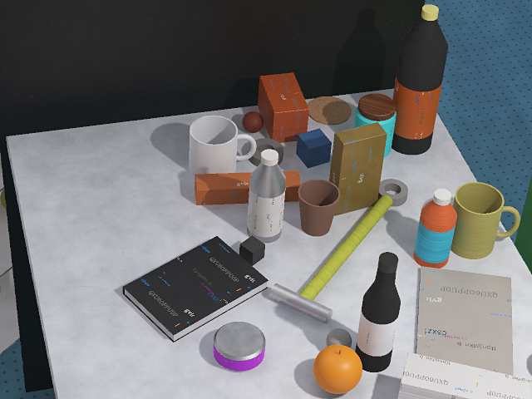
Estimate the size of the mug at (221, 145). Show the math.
True size ≈ 12.7 cm
Opposite edges: (189, 145), (255, 145)
Size in the image = 255 − 189 = 66 px
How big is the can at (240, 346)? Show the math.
True size ≈ 8.2 cm
Opposite edges: (214, 346), (264, 346)
Size in the image = 264 − 214 = 50 px
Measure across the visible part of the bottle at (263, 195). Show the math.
True size ≈ 6.0 cm
Opposite edges: (249, 195), (283, 197)
Size in the image = √((283 − 249)² + (197 − 195)²) = 34 px
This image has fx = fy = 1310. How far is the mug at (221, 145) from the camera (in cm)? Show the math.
Depth = focal length × true size ÷ size in the image = 1310 × 12.7 ÷ 66 = 252.1 cm
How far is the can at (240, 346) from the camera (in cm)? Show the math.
Depth = focal length × true size ÷ size in the image = 1310 × 8.2 ÷ 50 = 214.8 cm
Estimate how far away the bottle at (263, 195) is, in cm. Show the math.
Depth = focal length × true size ÷ size in the image = 1310 × 6.0 ÷ 34 = 231.2 cm
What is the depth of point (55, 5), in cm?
245.3
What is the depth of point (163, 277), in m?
2.249
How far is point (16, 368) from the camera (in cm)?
320.2
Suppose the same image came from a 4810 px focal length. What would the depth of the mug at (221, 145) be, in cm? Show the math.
Depth = focal length × true size ÷ size in the image = 4810 × 12.7 ÷ 66 = 925.6 cm
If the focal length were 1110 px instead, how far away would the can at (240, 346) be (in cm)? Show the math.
Depth = focal length × true size ÷ size in the image = 1110 × 8.2 ÷ 50 = 182.0 cm
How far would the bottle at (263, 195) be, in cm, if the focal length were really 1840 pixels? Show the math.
Depth = focal length × true size ÷ size in the image = 1840 × 6.0 ÷ 34 = 324.7 cm
